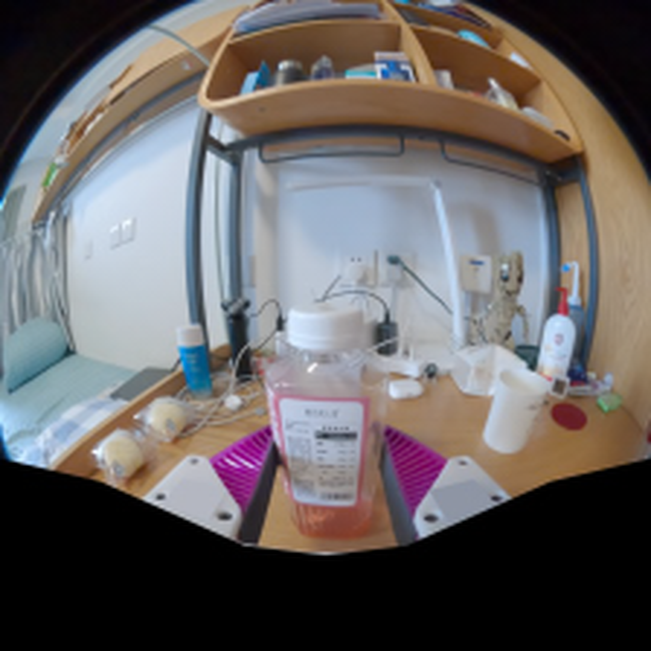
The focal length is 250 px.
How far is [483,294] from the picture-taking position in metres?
0.526

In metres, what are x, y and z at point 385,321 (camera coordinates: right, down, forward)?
(0.116, -0.007, 0.494)

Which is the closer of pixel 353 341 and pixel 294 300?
pixel 353 341

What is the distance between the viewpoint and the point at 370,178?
428 millimetres

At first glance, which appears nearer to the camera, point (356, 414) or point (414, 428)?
point (356, 414)

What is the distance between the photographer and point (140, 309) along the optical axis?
689 millimetres

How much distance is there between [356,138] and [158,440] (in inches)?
25.29

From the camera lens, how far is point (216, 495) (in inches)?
2.83

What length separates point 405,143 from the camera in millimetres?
442

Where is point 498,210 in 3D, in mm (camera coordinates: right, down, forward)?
(432, -286, 478)

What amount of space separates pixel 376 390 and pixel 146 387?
69.9 centimetres

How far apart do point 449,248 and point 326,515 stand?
50.4 cm

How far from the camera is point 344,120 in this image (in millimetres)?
365

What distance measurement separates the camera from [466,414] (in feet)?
1.045

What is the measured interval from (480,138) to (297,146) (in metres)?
0.418

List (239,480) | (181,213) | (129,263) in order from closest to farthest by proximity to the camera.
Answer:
(239,480)
(181,213)
(129,263)

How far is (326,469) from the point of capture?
0.114 meters

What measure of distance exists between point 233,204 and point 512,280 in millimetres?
624

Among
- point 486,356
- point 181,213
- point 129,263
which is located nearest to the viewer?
point 486,356

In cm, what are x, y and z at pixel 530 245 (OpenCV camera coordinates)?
(54.1, -21.0, 48.0)

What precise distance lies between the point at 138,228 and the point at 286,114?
0.633 metres

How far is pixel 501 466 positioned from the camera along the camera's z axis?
0.654 ft

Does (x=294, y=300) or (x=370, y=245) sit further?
(x=294, y=300)
